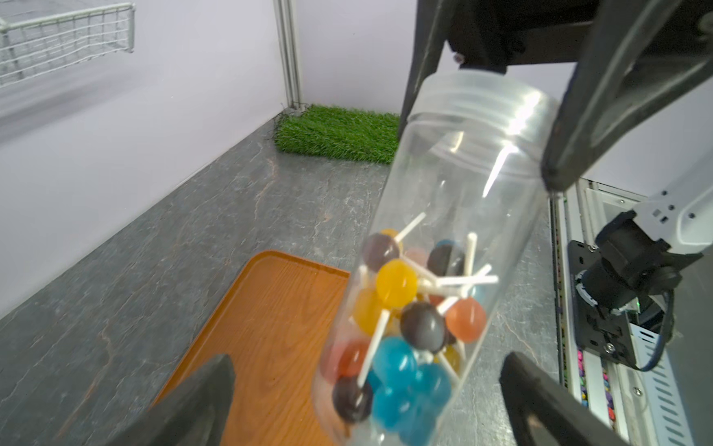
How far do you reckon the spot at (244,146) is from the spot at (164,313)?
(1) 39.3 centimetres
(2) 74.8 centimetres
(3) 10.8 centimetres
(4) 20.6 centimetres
(1)
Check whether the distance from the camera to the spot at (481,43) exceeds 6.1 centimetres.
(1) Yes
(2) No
(1)
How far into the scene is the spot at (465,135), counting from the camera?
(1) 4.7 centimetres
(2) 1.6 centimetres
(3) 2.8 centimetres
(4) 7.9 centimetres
(4)
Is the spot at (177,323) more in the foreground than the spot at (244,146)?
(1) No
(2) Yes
(2)
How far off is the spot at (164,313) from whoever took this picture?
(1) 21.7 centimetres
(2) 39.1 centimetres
(2)
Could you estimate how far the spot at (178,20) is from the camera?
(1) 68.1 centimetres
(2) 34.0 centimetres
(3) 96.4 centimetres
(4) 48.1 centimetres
(4)
